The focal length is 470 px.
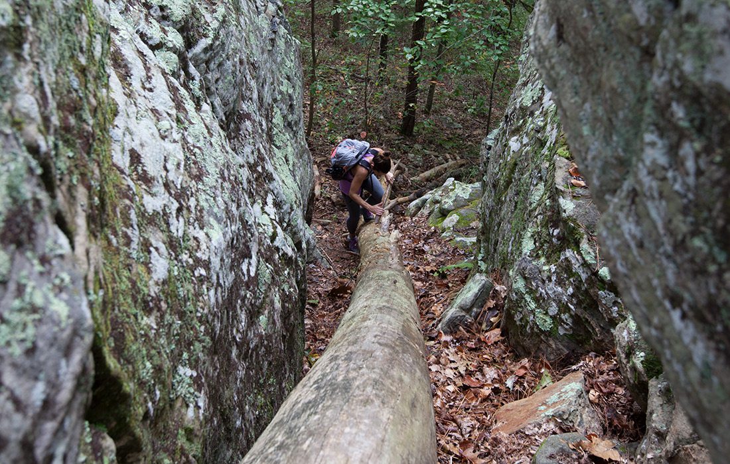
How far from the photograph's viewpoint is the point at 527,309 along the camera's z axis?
4.70 metres

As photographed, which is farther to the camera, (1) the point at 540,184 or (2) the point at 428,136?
(2) the point at 428,136

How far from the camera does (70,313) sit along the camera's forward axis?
4.07ft

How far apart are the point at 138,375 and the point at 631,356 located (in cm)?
313

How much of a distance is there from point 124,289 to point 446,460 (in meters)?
2.66

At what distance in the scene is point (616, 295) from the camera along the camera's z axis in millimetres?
3891

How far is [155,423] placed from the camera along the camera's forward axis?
216 cm

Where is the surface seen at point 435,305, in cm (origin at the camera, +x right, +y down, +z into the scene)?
(94, 99, 633)

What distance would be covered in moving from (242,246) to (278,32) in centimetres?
538

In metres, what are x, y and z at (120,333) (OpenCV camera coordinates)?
(-1.00, 0.42, 1.92)

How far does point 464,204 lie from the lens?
917 centimetres

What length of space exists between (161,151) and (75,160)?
1.40 metres

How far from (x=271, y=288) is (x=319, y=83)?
8.87 m

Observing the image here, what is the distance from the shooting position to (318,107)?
1441cm

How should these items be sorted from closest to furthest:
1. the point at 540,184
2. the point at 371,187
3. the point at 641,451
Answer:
1. the point at 641,451
2. the point at 540,184
3. the point at 371,187

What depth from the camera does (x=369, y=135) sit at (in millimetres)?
13664

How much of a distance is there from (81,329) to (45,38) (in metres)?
0.90

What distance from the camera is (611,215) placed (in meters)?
1.27

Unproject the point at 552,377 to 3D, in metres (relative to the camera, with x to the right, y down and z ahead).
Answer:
(1.67, 1.30, 4.20)

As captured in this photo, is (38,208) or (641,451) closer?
(38,208)

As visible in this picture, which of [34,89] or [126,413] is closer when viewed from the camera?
[34,89]

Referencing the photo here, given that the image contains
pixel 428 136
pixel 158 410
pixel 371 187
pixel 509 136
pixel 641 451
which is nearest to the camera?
pixel 158 410

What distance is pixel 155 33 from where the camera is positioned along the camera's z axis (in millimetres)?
3715
